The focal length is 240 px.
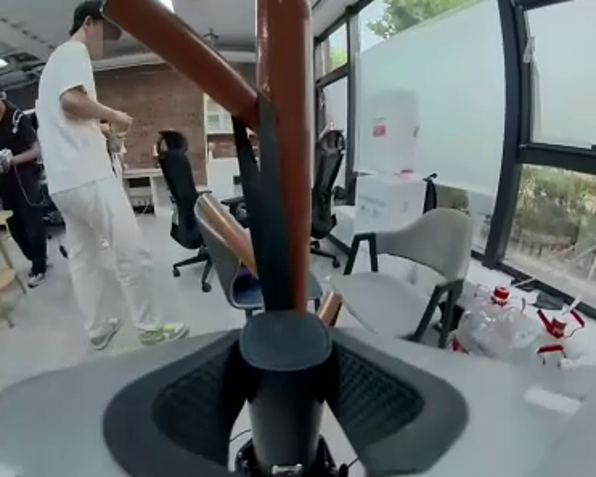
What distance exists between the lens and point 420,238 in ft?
3.483

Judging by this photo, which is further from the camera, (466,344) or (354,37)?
(354,37)

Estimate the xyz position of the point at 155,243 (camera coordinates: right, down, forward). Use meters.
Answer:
(-1.702, 0.084, 2.622)

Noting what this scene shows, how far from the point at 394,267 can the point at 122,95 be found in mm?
4688

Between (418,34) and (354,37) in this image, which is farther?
(354,37)

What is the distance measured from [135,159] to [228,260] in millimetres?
4088

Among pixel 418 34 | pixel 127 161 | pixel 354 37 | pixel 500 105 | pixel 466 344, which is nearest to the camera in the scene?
pixel 466 344

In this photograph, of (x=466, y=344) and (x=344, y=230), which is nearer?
(x=466, y=344)

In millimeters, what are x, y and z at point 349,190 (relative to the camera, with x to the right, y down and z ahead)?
(614, -568, 2798)

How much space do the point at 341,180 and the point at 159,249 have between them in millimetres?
2296

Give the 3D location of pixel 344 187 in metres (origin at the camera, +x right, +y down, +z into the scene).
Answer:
(0.576, -0.627, 2.890)

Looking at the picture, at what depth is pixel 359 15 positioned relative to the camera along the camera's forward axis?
204.7cm

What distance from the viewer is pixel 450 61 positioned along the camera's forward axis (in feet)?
4.271

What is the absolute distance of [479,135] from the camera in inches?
50.28

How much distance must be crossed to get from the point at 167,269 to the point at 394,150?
6.806 ft

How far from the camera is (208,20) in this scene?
2524 mm

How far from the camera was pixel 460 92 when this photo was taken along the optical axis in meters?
1.315

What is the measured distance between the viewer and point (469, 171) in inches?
55.39

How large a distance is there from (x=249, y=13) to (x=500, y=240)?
154.74 inches

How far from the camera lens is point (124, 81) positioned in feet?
9.820

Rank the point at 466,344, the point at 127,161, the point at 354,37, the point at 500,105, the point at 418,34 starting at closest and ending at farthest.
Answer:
the point at 466,344 < the point at 500,105 < the point at 418,34 < the point at 354,37 < the point at 127,161

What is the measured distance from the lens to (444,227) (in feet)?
3.207

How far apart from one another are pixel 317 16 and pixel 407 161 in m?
2.614
